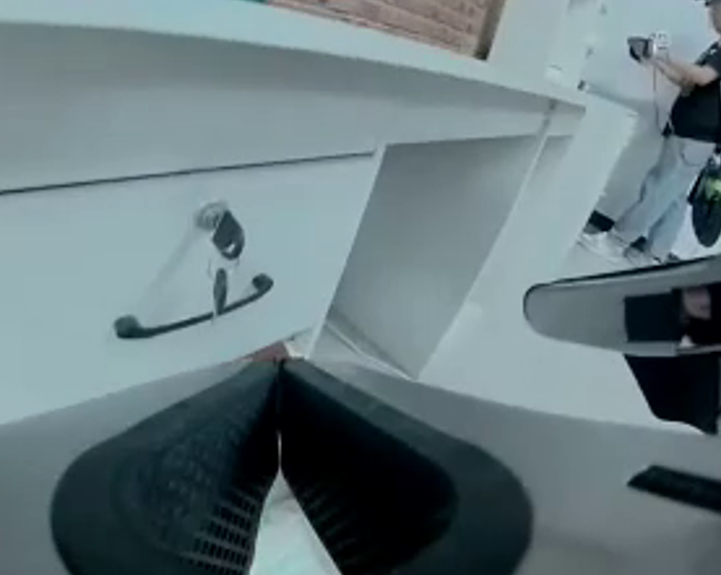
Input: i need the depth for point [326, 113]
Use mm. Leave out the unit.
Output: 253
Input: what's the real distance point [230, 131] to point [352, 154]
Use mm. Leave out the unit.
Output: 128
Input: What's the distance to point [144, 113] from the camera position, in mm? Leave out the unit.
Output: 156
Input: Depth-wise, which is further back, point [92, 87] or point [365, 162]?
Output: point [365, 162]
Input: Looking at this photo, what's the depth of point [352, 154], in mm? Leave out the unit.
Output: 308
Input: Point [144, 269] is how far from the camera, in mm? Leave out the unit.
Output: 218
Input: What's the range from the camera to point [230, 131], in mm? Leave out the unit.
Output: 202
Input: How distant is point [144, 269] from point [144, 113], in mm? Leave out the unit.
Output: 100
